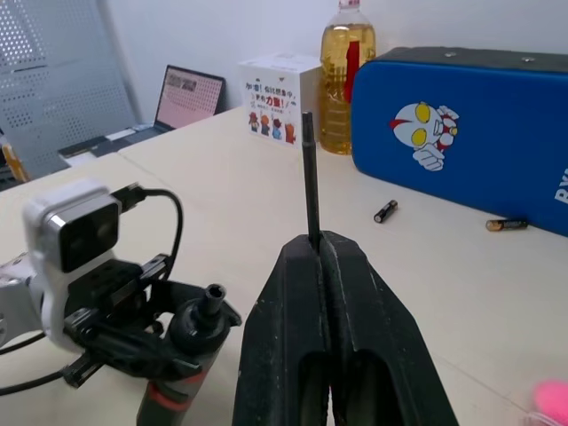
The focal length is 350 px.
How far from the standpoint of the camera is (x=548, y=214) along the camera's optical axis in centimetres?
43.2

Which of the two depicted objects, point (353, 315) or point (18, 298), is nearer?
point (353, 315)

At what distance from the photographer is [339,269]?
0.073 meters

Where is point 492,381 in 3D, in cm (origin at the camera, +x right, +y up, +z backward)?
(18.1, -14.5, -29.4)

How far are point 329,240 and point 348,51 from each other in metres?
0.560

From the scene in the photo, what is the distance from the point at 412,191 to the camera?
0.533 m

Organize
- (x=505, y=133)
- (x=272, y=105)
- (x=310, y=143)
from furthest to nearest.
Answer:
(x=272, y=105), (x=505, y=133), (x=310, y=143)

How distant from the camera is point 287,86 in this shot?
0.636m

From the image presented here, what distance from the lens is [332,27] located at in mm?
578

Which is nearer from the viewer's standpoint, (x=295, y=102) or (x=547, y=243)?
(x=547, y=243)

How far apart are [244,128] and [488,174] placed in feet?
1.653

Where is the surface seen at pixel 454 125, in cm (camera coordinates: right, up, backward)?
(22.9, 11.3, -45.4)

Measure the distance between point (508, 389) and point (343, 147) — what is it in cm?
44.3

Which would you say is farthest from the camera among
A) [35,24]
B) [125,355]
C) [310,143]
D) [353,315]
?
[35,24]

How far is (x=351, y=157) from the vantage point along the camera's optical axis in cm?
58.2

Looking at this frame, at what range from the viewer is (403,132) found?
0.501 m

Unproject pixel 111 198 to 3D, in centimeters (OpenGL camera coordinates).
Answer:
(-10.8, 0.9, -22.2)

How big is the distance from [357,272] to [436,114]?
1.504ft

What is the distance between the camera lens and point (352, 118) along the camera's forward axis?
54.5cm

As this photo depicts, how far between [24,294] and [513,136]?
20.50 inches

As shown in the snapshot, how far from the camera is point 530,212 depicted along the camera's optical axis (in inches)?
17.46

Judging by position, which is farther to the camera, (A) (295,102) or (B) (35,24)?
(B) (35,24)

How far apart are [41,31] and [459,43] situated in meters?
1.369
